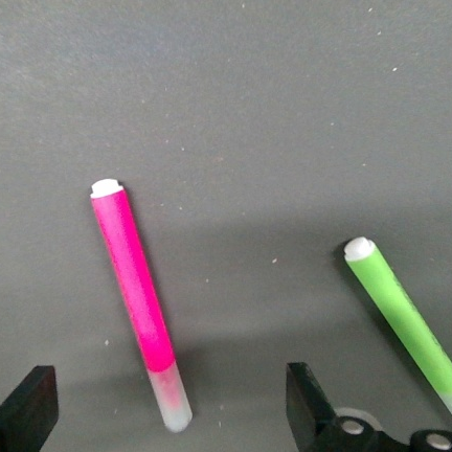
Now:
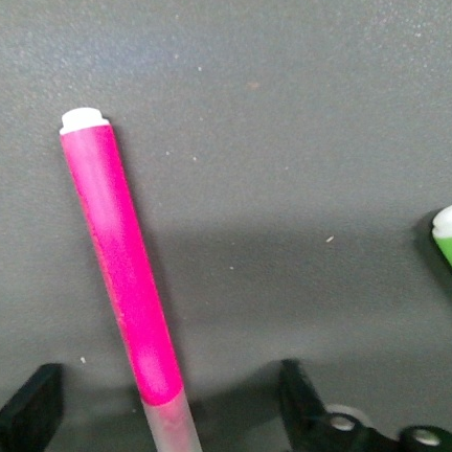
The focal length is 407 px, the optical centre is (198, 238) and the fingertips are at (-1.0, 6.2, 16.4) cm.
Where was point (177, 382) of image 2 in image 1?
[170, 357]
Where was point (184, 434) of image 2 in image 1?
[176, 391]
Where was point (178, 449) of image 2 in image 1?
[172, 401]
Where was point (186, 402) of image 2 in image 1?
[177, 369]
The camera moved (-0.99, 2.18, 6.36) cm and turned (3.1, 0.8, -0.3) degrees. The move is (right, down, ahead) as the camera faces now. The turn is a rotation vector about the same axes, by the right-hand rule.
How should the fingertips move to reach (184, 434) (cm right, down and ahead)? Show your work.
Same point in image 1: (176, 391)
Lens distortion: small, but there's too little parallax to triangulate reliably
Depth by eye ≈ 14.4 cm
Right of the camera = (x - centre x) · depth / focal length = (184 - 198) · 14.4 / 407 = -0.5 cm
Down from the camera = (y - centre y) · depth / focal length = (434 - 238) · 14.4 / 407 = 6.9 cm
From the fingertips = (right, down, depth) - fingertips = (-0.5, 6.9, 14.4) - (-1.0, 6.2, 16.4) = (0.5, 0.7, -2.0) cm
If I closed now, would that point be between the fingertips? yes
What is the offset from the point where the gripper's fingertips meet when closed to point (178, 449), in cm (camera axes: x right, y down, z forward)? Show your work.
Same point in image 1: (172, 401)
Lens distortion: small
Corrected for the turn = (172, 401) rotated by (-3.1, -0.8, 0.3) degrees = (165, 427)
Disparity in y = 427 - 449 = -22 px
Pixels from centre = 427 - 238 = 189 px
Depth = (focal length · move down - pixels from centre · move ahead) / disparity = (407 · 2.18 - 189 · 6.36) / (-22) = (887.26 - 1202.04) / (-22) = -314.78 / (-22) = 14.3 cm
Right of the camera = (x - centre x) · depth / focal length = (178 - 198) · 14.3 / 407 = -0.7 cm
Down from the camera = (y - centre y) · depth / focal length = (449 - 238) · 14.3 / 407 = 7.4 cm
From the fingertips = (right, down, depth) - fingertips = (-0.7, 7.4, 14.3) - (-1.0, 6.2, 16.4) = (0.3, 1.2, -2.1) cm
If I closed now, would that point be between the fingertips? yes
